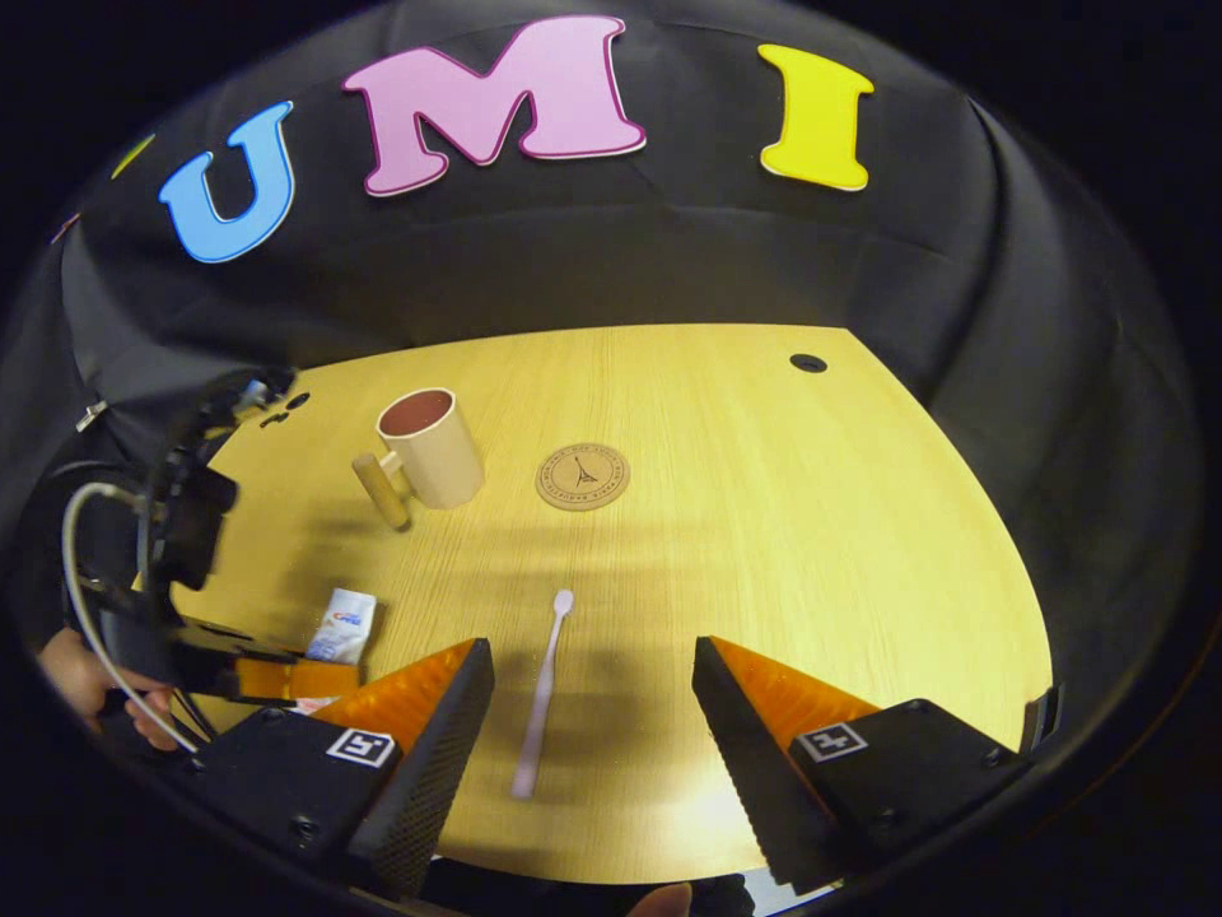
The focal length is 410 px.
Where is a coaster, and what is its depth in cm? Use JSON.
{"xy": [581, 473], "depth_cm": 37.8}
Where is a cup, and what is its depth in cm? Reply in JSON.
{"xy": [446, 475], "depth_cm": 34.0}
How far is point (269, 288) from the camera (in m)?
0.465
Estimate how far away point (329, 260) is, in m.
0.446
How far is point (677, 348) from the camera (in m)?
0.533
